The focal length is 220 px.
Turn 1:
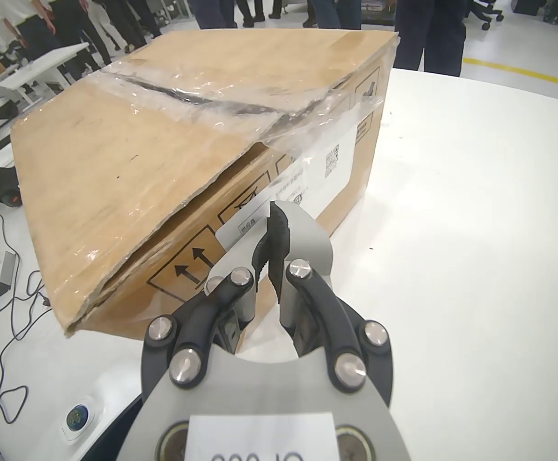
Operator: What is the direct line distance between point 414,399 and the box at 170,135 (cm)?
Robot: The direct distance between point 414,399 and the box at 170,135 works out to 25.3 cm.
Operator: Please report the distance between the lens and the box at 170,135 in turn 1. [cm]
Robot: As far as I can tell, the box at 170,135 in turn 1 is 11.2 cm from the camera.
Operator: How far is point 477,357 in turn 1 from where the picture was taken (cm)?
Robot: The picture puts point 477,357 in turn 1 at a depth of 17.4 cm.
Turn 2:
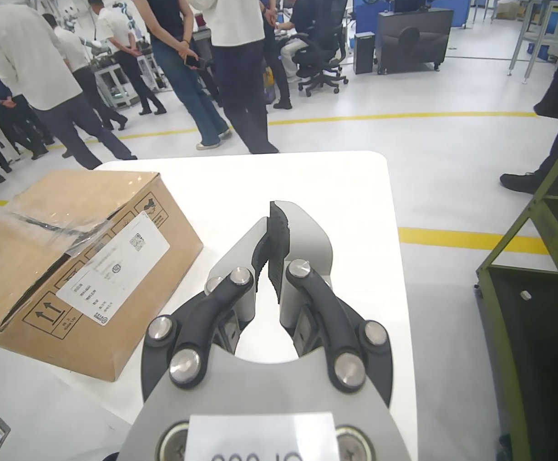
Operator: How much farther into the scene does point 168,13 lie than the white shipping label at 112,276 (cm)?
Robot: Compared with the white shipping label at 112,276, point 168,13 is farther from the lens by 105.9 cm.
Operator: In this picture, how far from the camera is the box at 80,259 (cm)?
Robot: The depth at the box at 80,259 is 22.1 cm.
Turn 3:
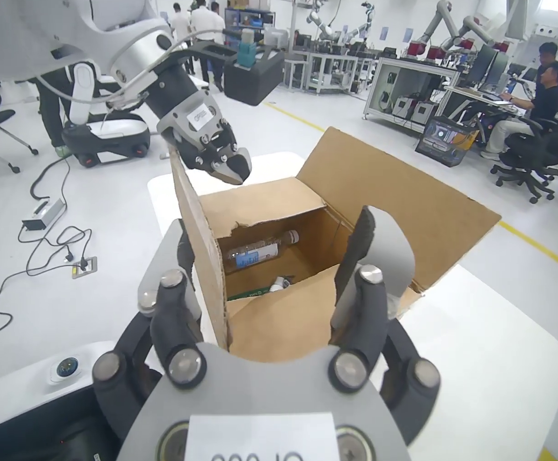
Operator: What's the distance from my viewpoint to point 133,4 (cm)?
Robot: The camera is separated from point 133,4 by 17.5 cm.
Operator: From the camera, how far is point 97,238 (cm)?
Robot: The z-distance from the camera to point 97,238 is 122.8 cm.
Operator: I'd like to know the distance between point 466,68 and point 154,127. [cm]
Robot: Point 466,68 and point 154,127 are 367.5 cm apart.
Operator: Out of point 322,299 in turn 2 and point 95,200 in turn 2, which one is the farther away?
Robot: Of the pair point 322,299 in turn 2 and point 95,200 in turn 2, the one farther out is point 95,200 in turn 2.
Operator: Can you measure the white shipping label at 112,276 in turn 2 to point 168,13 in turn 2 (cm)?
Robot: The distance of the white shipping label at 112,276 in turn 2 from point 168,13 in turn 2 is about 196.5 cm.
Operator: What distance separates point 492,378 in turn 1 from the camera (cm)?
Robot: Point 492,378 in turn 1 has a depth from the camera of 16.5 cm.
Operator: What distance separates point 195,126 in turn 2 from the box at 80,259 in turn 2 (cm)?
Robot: The straight-line distance between point 195,126 in turn 2 and the box at 80,259 in turn 2 is 279.1 cm.
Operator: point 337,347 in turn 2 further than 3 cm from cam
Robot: yes
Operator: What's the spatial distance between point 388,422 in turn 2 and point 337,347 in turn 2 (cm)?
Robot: Point 388,422 in turn 2 and point 337,347 in turn 2 sit about 2.0 cm from each other.
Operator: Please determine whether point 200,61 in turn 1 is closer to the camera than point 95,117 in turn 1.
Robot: no
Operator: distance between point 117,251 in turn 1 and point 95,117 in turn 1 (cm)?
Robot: The distance separating point 117,251 in turn 1 and point 95,117 in turn 1 is roughly 13.6 cm.
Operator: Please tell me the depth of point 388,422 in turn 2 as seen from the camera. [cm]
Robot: The depth of point 388,422 in turn 2 is 5.0 cm.
